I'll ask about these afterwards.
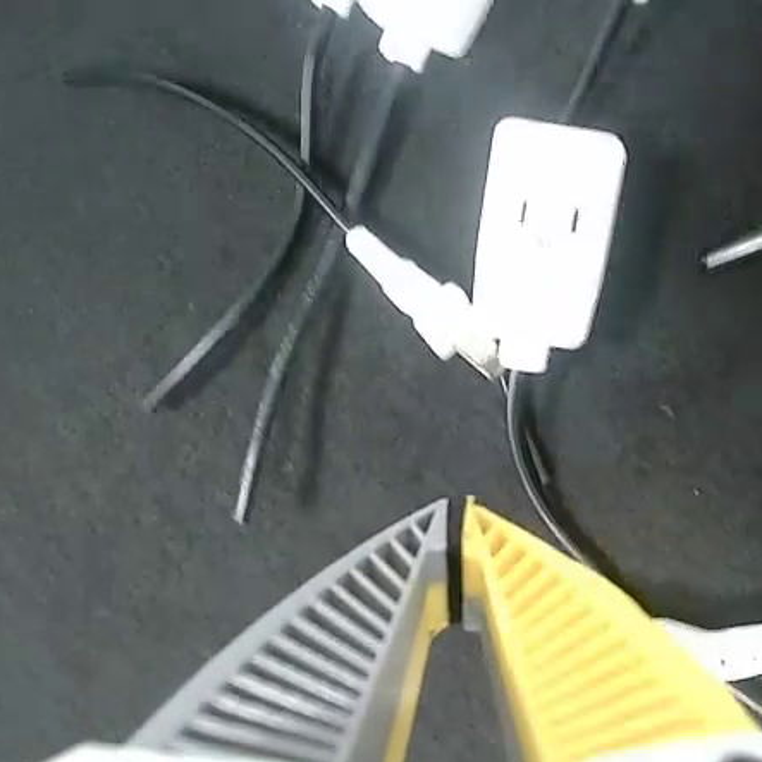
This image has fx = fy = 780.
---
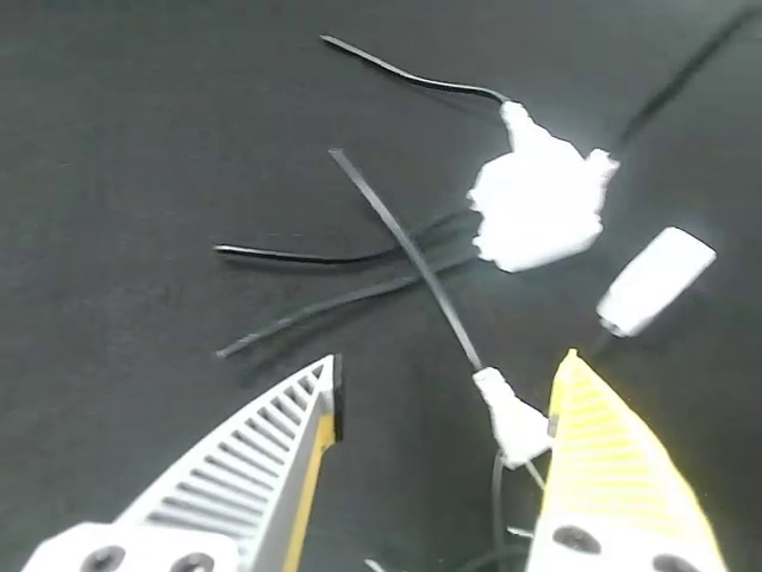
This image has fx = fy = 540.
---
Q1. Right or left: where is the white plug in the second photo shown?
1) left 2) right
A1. 2

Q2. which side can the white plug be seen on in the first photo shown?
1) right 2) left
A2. 1

